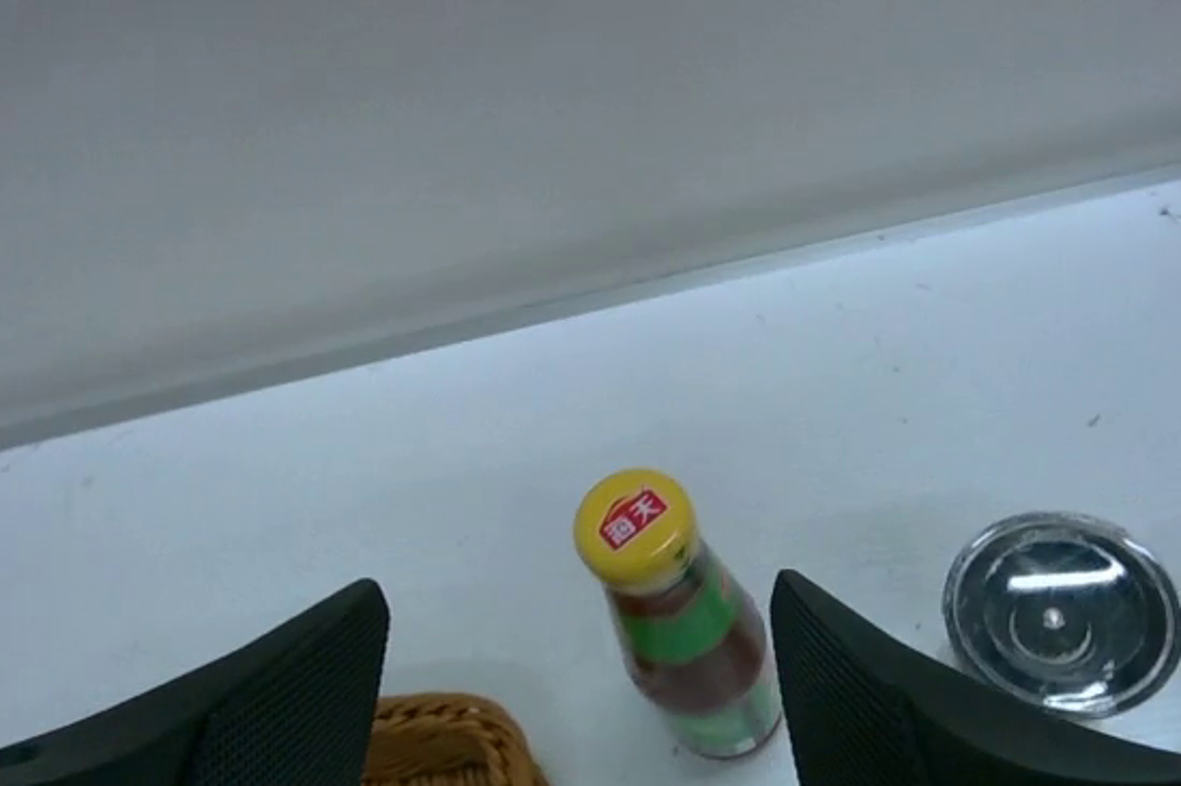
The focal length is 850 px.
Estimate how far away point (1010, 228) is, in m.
0.471
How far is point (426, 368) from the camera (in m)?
0.537
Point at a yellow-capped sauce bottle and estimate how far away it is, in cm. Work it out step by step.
Location: (690, 628)
Endpoints: (622, 642), (739, 584)
Span in pixels = √((739 − 622)² + (642 − 584)²) = 131 px
Physical span ≈ 4.2 cm
Distance = focal length × physical span / span in pixels = 850 × 4.2 / 131 = 27.3 cm
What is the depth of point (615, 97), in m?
0.433
